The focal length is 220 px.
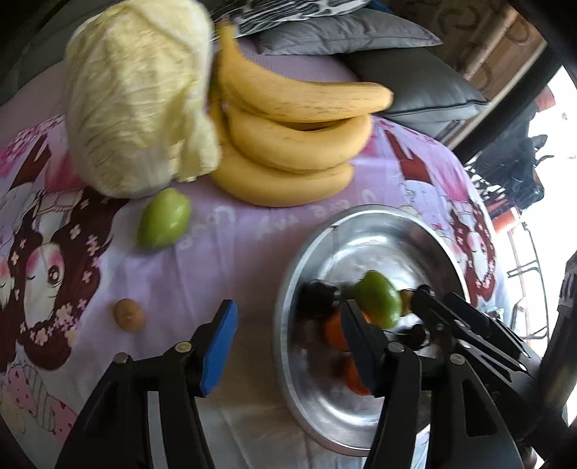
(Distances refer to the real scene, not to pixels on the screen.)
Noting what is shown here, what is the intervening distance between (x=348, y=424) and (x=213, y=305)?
0.156 m

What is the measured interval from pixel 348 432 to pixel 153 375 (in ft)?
0.536

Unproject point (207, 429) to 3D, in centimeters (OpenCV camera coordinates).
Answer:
(-6.1, 13.7, 11.8)

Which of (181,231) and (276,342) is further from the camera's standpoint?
(181,231)

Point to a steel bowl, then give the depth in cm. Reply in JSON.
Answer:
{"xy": [397, 224], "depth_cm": 20.6}

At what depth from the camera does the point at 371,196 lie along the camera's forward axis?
245 millimetres

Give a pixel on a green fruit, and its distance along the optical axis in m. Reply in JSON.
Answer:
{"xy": [379, 303], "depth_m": 0.163}

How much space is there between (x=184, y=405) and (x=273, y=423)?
0.414 ft

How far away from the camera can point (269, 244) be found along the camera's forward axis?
0.188m

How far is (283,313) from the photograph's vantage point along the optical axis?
13.8 centimetres

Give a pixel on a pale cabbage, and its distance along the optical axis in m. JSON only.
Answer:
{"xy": [137, 97], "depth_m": 0.070}

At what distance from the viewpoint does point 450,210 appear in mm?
288

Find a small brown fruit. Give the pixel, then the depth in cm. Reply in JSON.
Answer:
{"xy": [128, 314], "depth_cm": 12.3}

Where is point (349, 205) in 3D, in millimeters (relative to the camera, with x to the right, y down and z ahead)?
(68, -47, 231)

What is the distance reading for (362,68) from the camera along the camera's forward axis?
1.184 feet

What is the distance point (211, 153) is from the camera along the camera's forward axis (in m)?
0.113

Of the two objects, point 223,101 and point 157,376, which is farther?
point 223,101

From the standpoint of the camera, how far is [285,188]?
18.9 centimetres

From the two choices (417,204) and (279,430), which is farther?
(417,204)

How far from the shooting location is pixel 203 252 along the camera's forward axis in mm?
169

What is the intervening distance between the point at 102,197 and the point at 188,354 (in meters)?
0.191
